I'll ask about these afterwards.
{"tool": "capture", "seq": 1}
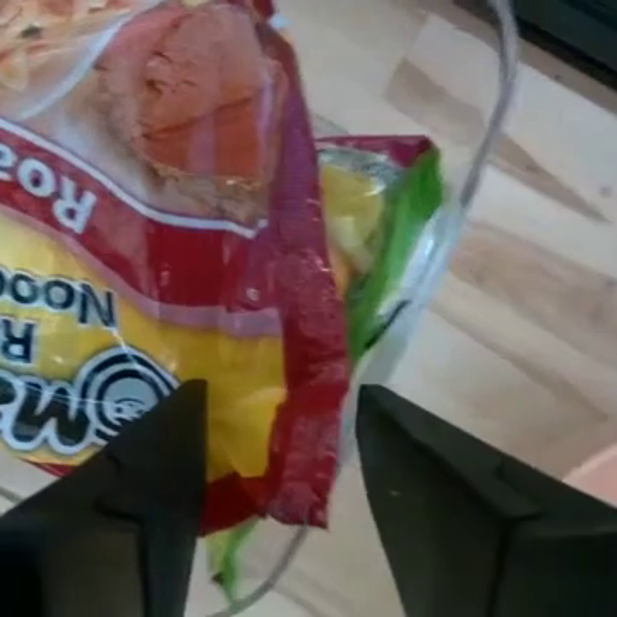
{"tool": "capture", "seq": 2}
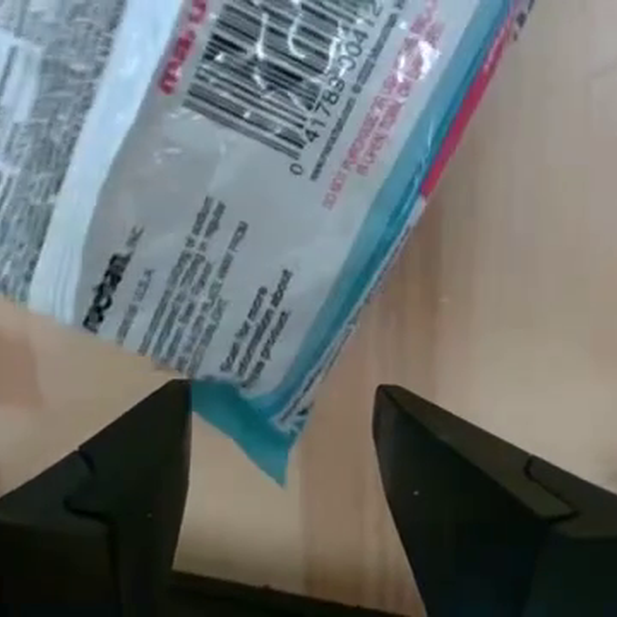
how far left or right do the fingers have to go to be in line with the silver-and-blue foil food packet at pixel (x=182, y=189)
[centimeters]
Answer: left 2 cm
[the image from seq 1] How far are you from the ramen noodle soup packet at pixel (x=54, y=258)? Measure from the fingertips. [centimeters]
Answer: 5 cm
